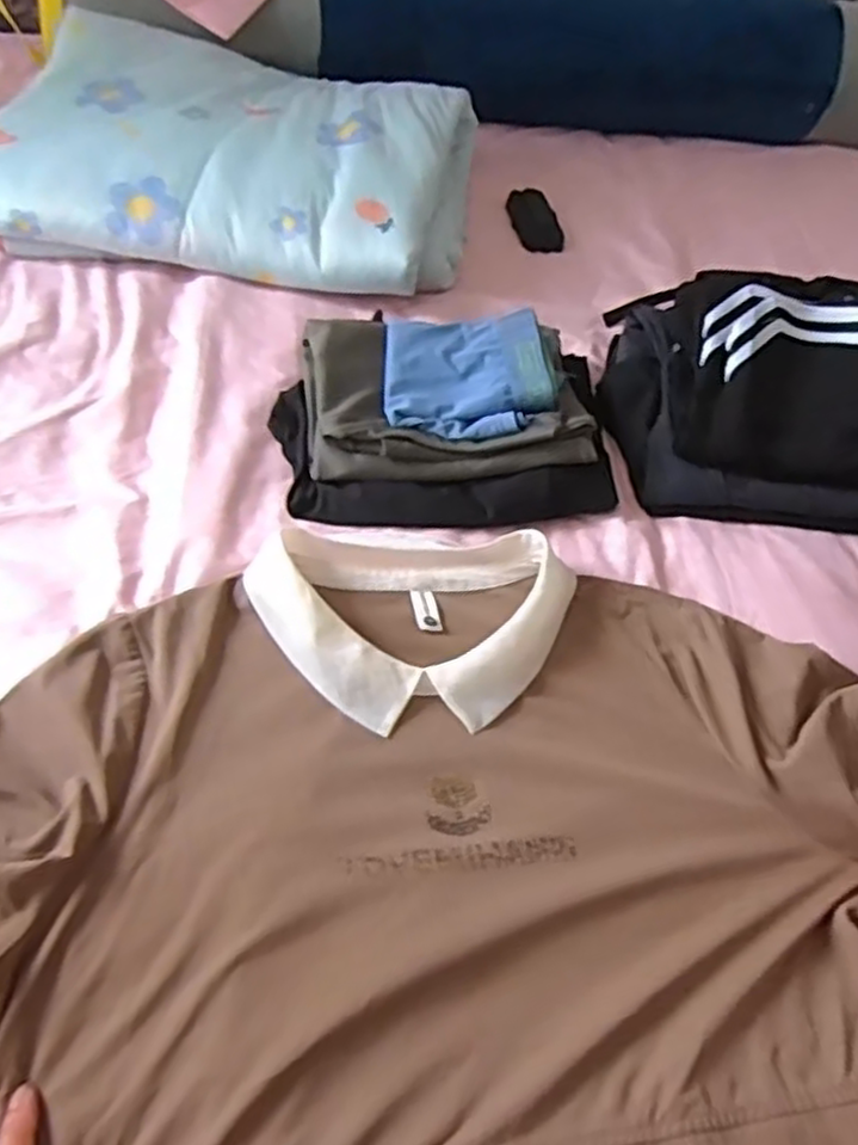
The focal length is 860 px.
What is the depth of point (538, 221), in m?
1.040
